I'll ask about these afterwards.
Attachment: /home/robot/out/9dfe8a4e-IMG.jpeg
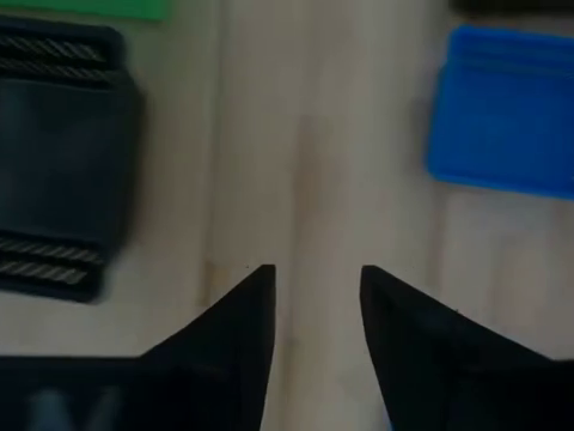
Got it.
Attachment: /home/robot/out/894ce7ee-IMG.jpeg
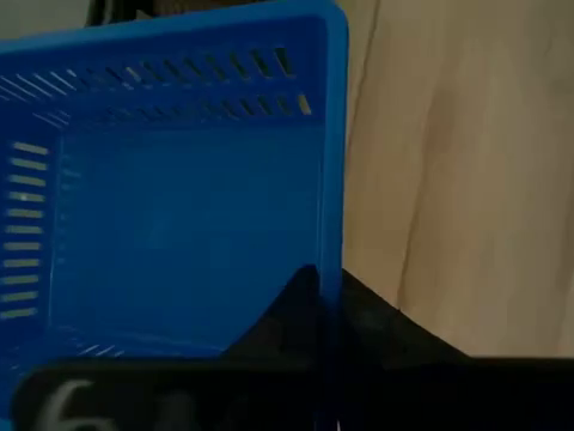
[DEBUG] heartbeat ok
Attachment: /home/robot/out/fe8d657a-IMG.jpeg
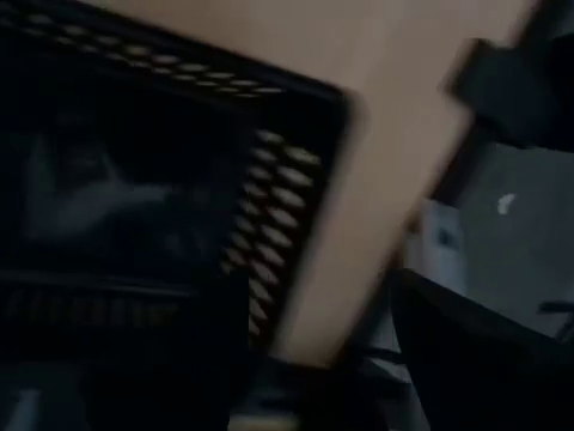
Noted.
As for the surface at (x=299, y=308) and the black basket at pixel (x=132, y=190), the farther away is the surface at (x=299, y=308).
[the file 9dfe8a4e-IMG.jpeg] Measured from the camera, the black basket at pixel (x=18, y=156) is 33.9 cm away.
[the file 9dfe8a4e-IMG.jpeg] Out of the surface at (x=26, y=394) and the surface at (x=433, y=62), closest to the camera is the surface at (x=26, y=394).
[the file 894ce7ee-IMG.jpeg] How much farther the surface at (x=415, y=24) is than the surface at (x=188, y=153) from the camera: 18.1 cm.
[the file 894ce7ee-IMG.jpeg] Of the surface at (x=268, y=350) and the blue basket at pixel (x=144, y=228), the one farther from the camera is the blue basket at pixel (x=144, y=228).
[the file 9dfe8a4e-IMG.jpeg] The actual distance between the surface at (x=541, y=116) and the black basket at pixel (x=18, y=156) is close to 45.6 cm.
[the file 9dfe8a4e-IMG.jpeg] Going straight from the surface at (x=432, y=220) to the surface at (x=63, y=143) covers 33.0 cm.
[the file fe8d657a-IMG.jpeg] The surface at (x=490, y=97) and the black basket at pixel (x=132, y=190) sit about 14.7 cm from each other.
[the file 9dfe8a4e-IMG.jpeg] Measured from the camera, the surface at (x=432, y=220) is 33.9 cm away.
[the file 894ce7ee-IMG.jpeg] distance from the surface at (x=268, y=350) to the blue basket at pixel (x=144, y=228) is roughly 15.4 cm
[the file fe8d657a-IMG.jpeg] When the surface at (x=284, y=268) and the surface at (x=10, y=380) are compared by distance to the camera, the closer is the surface at (x=10, y=380).
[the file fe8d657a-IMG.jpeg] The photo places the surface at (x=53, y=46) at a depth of 11.4 cm.
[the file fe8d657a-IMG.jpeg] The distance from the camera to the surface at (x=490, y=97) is 16.0 cm.
